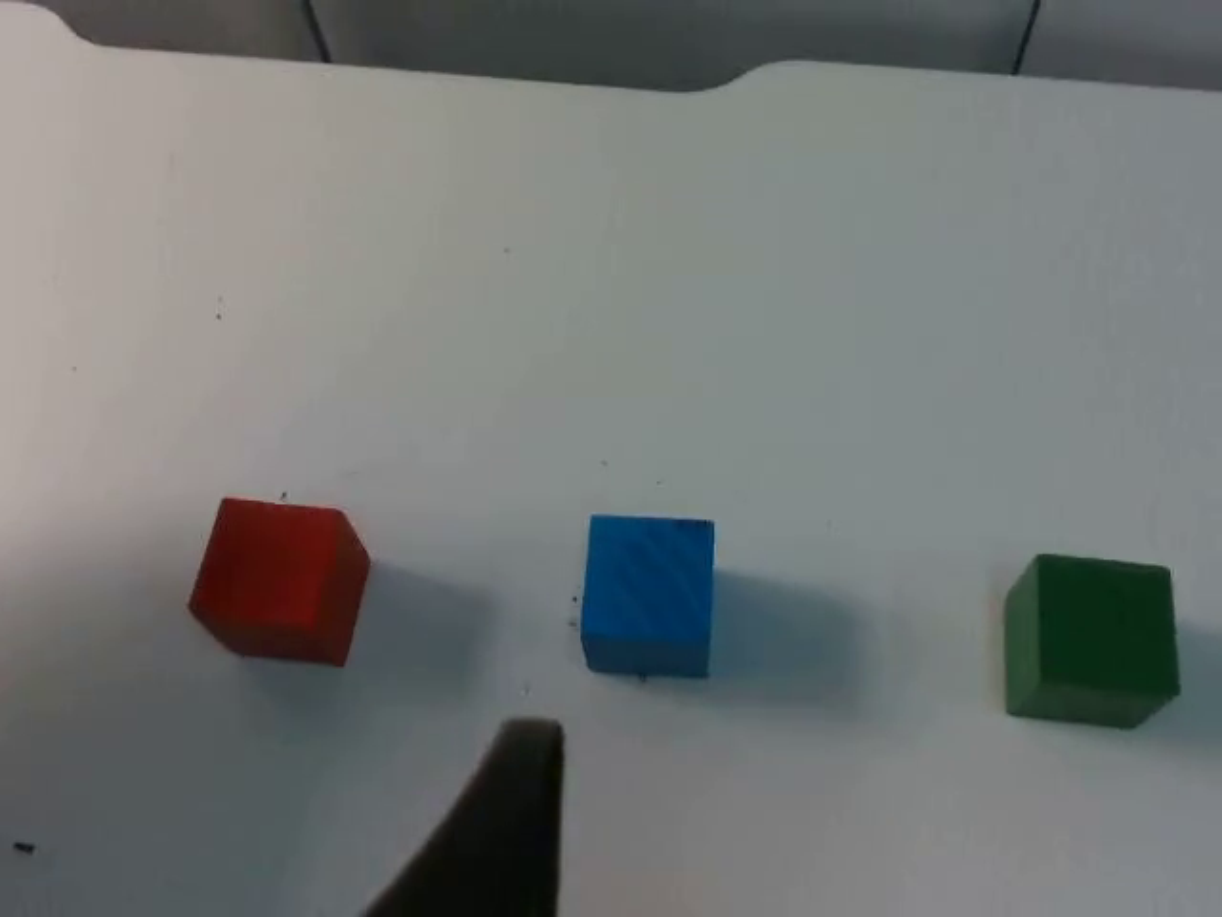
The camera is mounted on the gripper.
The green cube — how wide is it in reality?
About 65 mm across.
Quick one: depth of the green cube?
423 mm, roughly.
